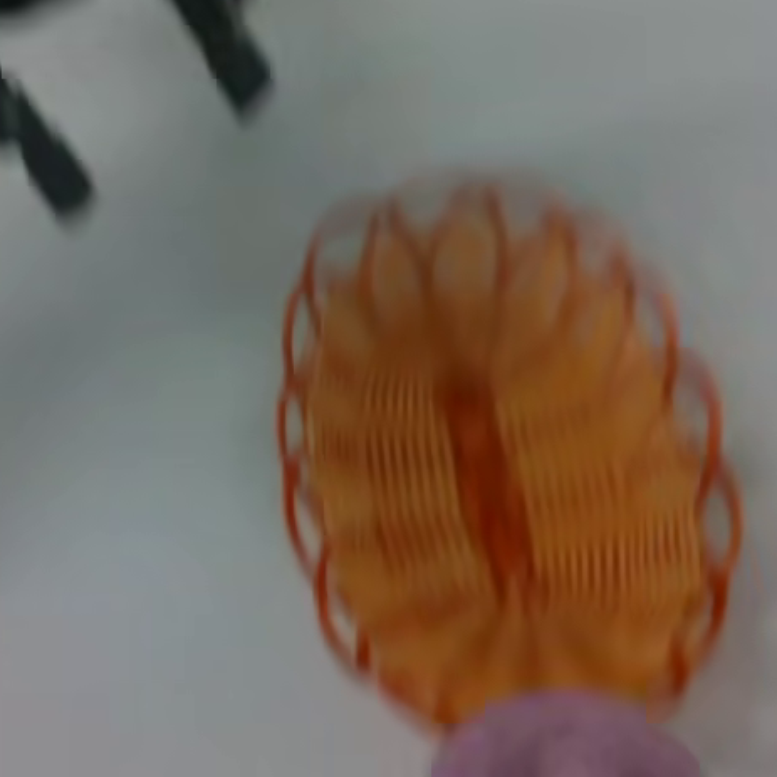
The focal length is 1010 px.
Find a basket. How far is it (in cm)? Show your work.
Position in the image: (507, 458)
Edges: (282, 471), (721, 436)
Size in pixels = √((721 − 282)² + (471 − 436)²) = 440 px
Physical size ≈ 13.9 cm
Depth = focal length × physical size / size in pixels = 1010 × 13.9 / 440 = 31.9 cm
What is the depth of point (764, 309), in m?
0.34
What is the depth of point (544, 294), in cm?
34.4
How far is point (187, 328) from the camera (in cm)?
36.9
